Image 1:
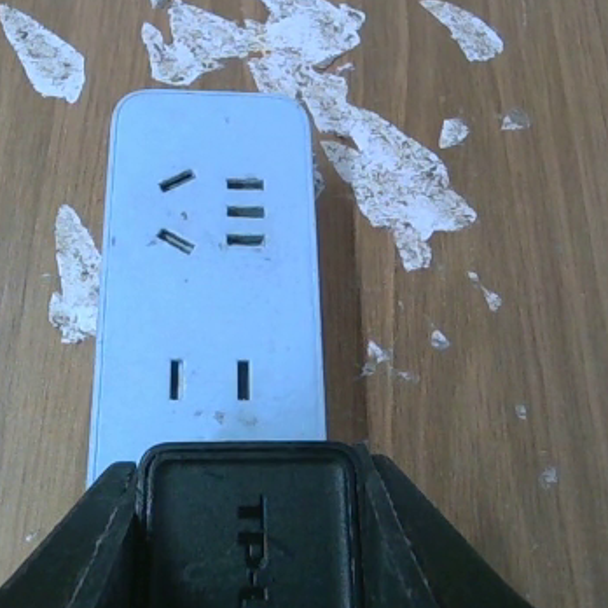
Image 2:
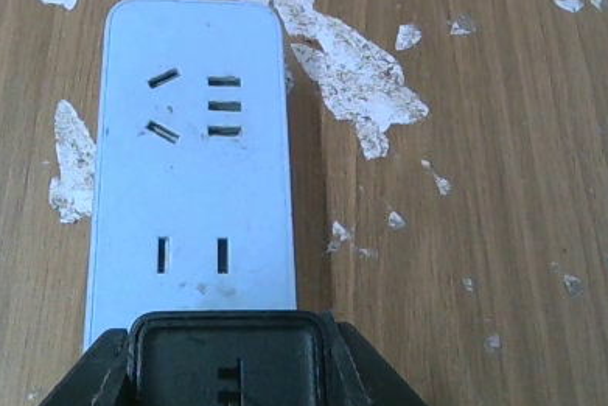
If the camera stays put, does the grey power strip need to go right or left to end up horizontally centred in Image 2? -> right
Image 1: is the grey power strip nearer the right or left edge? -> left
